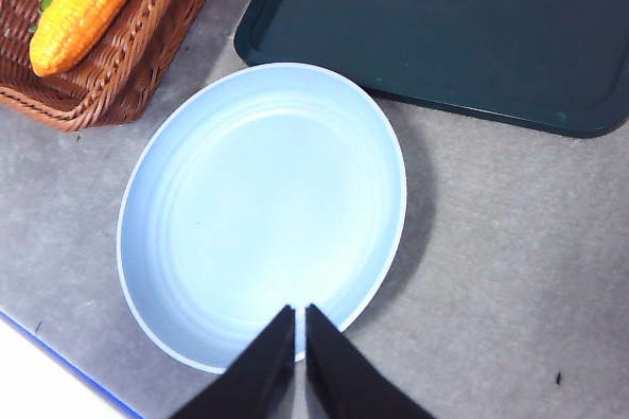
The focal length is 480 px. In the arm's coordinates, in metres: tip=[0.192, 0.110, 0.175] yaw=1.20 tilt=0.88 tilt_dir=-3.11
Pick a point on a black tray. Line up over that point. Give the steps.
Black tray: pixel (505, 35)
Spot straight below the gripper: (424, 370)
Error right in the image ≈ 0.069 m
Error up in the image ≈ 0.191 m
Image right, in the arm's axes = (cos(yaw), sin(yaw)) = (cos(1.20), sin(1.20)) = (0.362, 0.932)
Image up, in the arm's axes = (-sin(yaw), cos(yaw)) = (-0.932, 0.362)
Move = error right · image right + error up · image up = 0.069 · (0.362, 0.932) + 0.191 · (-0.932, 0.362) = (-0.153, 0.133) m
Target = tip + move = (0.192, 0.110) + (-0.153, 0.133) = (0.039, 0.243) m
Distance to move = √((-0.153)² + 0.133²) = 0.203 m
Lined up already (within 0.02 m)? 0.203 ≥ 0.02, so no
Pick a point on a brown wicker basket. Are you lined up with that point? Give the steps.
Brown wicker basket: pixel (109, 88)
Spot straight below the gripper: (424, 370)
Error right in the image ≈ -0.177 m
Error up in the image ≈ 0.178 m
Image right, in the arm's axes = (cos(yaw), sin(yaw)) = (cos(1.20), sin(1.20)) = (0.362, 0.932)
Image up, in the arm's axes = (-sin(yaw), cos(yaw)) = (-0.932, 0.362)
Move = error right · image right + error up · image up = -0.177 · (0.362, 0.932) + 0.178 · (-0.932, 0.362) = (-0.230, -0.101) m
Target = tip + move = (0.192, 0.110) + (-0.230, -0.101) = (-0.038, 0.009) m
Distance to move = √((-0.230)² + (-0.101)²) = 0.251 m
Lined up (within 0.02 m)? 0.251 ≥ 0.02, so no
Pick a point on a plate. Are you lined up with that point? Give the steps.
Plate: pixel (266, 193)
Spot straight below the gripper: (424, 370)
Error right in the image ≈ -0.091 m
Error up in the image ≈ 0.114 m
Image right, in the arm's axes = (cos(yaw), sin(yaw)) = (cos(1.20), sin(1.20)) = (0.362, 0.932)
Image up, in the arm's axes = (-sin(yaw), cos(yaw)) = (-0.932, 0.362)
Move = error right · image right + error up · image up = -0.091 · (0.362, 0.932) + 0.114 · (-0.932, 0.362) = (-0.139, -0.044) m
Target = tip + move = (0.192, 0.110) + (-0.139, -0.044) = (0.053, 0.066) m
Distance to move = √((-0.139)² + (-0.044)²) = 0.146 m
Lined up (within 0.02 m)? 0.146 ≥ 0.02, so no
